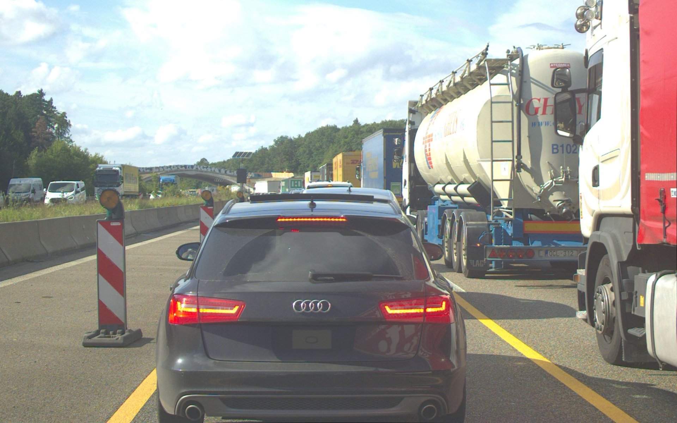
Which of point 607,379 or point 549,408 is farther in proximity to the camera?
point 607,379

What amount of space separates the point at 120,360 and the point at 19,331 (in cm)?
251

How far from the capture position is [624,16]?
10335mm

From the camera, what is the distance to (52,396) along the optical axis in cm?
892

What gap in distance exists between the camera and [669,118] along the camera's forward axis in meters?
8.53

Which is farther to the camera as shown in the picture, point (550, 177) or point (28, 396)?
point (550, 177)

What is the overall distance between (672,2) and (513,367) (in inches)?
138

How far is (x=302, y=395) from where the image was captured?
6.43 meters

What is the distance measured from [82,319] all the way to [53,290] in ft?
13.0

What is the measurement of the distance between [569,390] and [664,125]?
2.18 metres

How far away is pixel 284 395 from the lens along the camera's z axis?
6.38 metres

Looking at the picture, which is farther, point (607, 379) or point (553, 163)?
point (553, 163)

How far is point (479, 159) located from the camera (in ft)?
68.4

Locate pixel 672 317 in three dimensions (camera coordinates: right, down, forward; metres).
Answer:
(2.41, 0.78, 8.68)

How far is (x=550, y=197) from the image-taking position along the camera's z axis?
18731 millimetres

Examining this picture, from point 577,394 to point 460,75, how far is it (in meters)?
15.1

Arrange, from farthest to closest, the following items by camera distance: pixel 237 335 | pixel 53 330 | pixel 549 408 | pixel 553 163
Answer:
pixel 553 163, pixel 53 330, pixel 549 408, pixel 237 335

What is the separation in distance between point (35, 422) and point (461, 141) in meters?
15.7

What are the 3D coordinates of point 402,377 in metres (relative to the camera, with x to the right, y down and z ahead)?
(0.35, 0.91, 6.47)

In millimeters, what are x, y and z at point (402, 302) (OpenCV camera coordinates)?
(361, 515, 6567)

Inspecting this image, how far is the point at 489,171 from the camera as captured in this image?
20823 mm

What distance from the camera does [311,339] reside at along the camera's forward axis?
252 inches

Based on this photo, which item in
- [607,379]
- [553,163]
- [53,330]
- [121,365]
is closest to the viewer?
[607,379]
